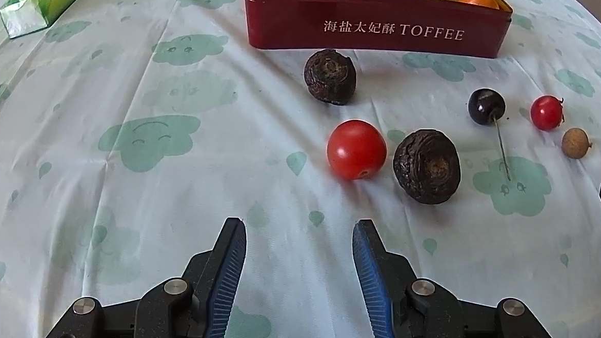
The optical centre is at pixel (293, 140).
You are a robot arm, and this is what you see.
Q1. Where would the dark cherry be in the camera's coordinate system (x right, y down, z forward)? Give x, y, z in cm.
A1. [12.7, -2.6, 18.5]

